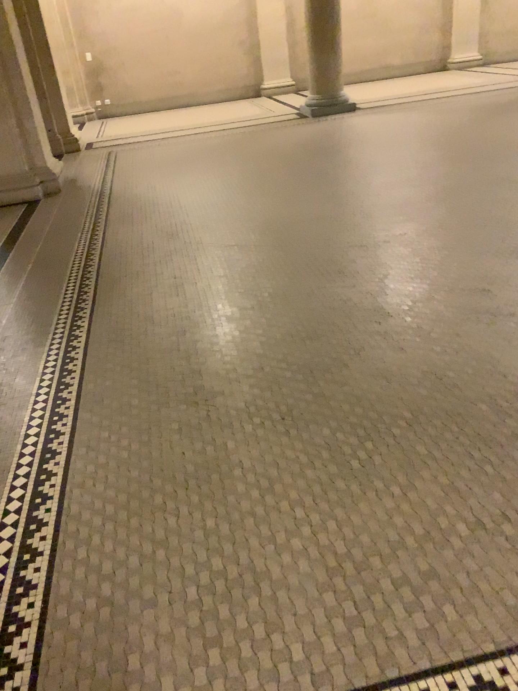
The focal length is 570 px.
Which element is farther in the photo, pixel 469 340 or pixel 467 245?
pixel 467 245

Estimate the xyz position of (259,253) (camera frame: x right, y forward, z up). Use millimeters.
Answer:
(8, 3832, 563)

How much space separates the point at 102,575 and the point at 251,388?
996 mm

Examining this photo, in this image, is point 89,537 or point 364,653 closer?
point 364,653

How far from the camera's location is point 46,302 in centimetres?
351

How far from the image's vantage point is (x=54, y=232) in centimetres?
480

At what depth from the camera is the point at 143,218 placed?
4.87 metres

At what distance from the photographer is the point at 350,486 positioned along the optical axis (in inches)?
73.0

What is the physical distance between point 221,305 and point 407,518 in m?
1.77

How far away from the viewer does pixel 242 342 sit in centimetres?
278

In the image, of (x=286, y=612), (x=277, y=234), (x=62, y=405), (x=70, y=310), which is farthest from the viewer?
(x=277, y=234)

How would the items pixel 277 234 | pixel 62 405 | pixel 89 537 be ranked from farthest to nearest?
pixel 277 234 > pixel 62 405 > pixel 89 537

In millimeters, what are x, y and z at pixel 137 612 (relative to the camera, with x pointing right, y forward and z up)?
(-319, 1521, -729)

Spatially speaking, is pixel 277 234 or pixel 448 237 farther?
pixel 277 234

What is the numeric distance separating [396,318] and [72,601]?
1902 mm

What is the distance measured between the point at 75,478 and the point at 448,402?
4.61 ft

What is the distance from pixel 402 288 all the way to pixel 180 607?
2.11 m

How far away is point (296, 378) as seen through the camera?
2.45 metres

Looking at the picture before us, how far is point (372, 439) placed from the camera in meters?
2.04

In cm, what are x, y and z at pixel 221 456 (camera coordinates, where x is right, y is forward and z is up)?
(-13, 205, -42)

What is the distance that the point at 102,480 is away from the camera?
2.01m

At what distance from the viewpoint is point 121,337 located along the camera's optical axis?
298 centimetres

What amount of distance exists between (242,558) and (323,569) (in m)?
0.23
